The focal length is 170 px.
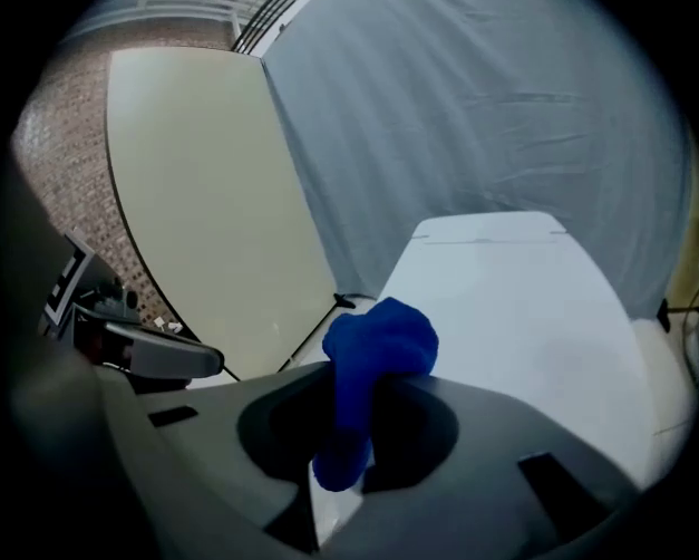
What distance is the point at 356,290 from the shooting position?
3.763ft

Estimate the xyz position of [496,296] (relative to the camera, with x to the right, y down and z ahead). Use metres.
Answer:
(0.219, 0.025, 0.202)

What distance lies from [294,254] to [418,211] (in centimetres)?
65.1

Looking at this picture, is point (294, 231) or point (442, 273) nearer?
point (442, 273)

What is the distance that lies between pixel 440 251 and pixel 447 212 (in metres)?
0.345

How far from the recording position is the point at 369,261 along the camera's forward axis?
945 millimetres

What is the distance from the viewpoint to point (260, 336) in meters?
0.706

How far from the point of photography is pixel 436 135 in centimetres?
43.6

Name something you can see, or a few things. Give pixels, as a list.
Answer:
- bunched blue cloth (378,337)

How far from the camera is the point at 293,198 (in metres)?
0.881

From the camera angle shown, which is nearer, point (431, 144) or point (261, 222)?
point (431, 144)

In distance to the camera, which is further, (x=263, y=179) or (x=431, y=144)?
(x=263, y=179)

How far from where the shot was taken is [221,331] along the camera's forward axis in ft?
1.882

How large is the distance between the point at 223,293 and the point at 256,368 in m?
0.372

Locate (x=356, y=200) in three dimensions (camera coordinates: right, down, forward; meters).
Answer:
(0.032, -0.391, 0.776)

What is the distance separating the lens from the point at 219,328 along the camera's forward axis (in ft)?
1.861

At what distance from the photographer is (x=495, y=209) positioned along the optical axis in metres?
0.451

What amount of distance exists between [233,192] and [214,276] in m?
0.377
